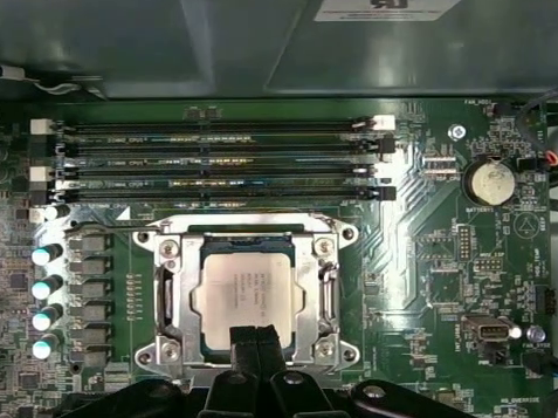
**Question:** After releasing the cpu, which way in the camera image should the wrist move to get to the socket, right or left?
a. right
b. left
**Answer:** b.

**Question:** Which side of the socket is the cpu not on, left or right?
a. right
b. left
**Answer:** b.

